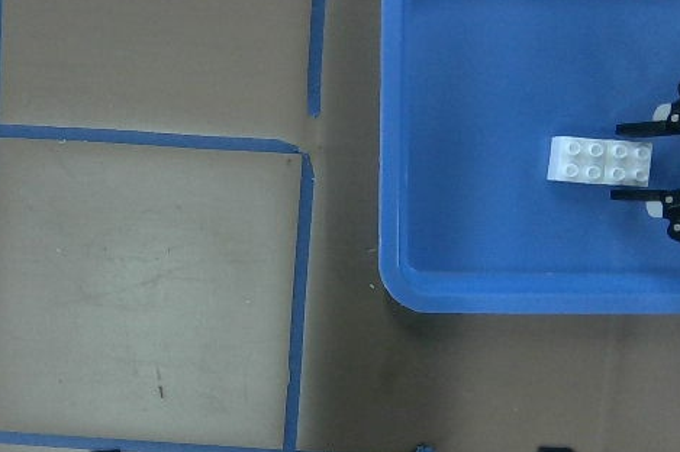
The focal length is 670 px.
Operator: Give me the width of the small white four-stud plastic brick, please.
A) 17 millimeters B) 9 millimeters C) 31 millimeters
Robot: C)
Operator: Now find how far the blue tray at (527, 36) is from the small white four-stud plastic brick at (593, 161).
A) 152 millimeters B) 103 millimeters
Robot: B)
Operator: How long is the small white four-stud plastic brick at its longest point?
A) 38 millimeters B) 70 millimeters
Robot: B)
